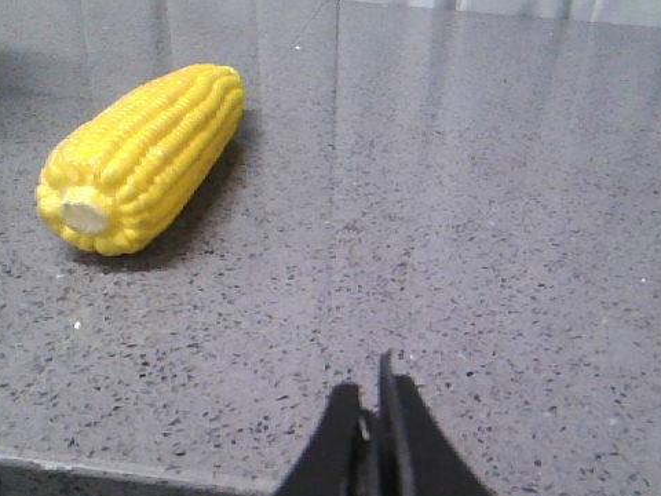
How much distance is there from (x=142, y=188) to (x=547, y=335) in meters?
0.162

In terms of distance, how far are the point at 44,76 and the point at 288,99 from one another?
16.3 centimetres

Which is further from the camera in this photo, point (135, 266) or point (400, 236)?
point (400, 236)

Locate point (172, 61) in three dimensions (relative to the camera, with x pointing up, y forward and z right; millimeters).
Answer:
(138, 511, -116)

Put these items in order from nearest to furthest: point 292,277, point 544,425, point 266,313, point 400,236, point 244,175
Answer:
point 544,425 → point 266,313 → point 292,277 → point 400,236 → point 244,175

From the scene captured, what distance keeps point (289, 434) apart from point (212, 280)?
0.281ft

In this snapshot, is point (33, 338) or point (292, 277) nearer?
point (33, 338)

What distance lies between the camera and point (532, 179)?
0.360 metres

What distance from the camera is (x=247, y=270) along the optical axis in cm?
27.5

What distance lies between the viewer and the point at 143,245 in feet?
0.896

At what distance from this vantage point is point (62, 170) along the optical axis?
0.260 metres

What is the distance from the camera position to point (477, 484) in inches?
3.17

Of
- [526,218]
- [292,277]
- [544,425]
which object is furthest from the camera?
[526,218]

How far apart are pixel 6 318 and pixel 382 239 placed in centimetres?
14.9

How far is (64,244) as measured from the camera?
286 millimetres

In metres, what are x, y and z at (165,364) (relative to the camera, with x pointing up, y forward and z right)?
(-0.038, 0.225, -0.054)

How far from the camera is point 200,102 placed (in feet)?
1.055

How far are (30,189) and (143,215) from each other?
0.310 feet

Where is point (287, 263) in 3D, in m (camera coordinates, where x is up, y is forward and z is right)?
(-0.007, 0.280, -0.018)

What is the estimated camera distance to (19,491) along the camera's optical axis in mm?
193

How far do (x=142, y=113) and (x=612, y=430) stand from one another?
0.723 feet

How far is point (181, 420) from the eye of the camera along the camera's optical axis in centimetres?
20.4

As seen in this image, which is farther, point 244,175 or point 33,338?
point 244,175
